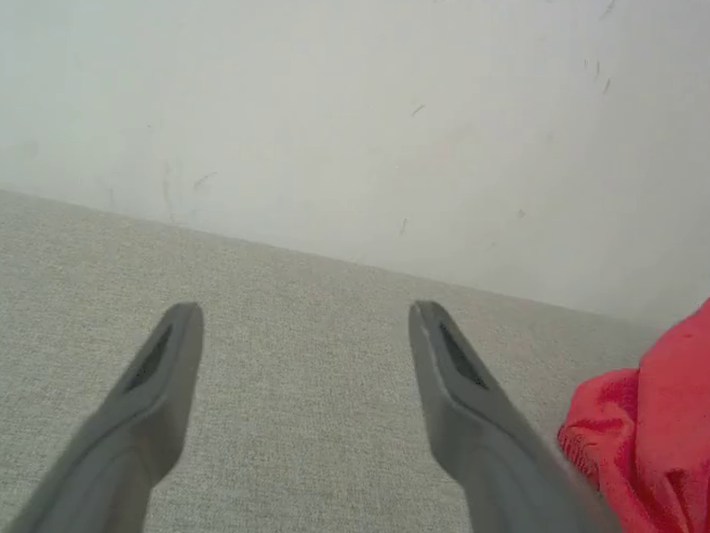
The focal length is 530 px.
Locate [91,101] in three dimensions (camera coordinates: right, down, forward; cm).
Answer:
(-25.8, -16.1, 49.9)

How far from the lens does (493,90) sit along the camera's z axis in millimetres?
534

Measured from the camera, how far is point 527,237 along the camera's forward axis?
62.9 cm

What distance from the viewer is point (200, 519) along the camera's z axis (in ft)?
0.678

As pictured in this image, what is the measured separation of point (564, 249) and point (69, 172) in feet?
1.831

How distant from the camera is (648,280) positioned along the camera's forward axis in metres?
0.678

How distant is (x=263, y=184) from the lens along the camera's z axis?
1.843ft

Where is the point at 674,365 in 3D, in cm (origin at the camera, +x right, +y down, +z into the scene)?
(15.8, 5.0, 27.4)

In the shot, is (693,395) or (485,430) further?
(693,395)

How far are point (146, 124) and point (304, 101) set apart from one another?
160 millimetres

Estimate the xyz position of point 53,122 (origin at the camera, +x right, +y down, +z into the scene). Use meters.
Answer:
(-0.301, -0.142, 0.506)

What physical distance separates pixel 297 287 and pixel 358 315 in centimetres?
4.9

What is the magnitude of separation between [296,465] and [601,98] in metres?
0.490

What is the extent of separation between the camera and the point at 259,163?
21.64 inches

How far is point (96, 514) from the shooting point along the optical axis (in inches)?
2.47

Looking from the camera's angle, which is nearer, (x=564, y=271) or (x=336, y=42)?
(x=336, y=42)

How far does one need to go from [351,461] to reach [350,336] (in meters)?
0.103

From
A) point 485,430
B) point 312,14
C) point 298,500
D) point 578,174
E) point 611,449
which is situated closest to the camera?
point 485,430

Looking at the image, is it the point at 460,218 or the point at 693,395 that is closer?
the point at 693,395

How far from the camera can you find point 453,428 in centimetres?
8.1

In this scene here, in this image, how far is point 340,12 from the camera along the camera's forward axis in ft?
1.582

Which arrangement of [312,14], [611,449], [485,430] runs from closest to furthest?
[485,430]
[611,449]
[312,14]

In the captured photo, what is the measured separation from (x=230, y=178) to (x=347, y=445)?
36.8cm
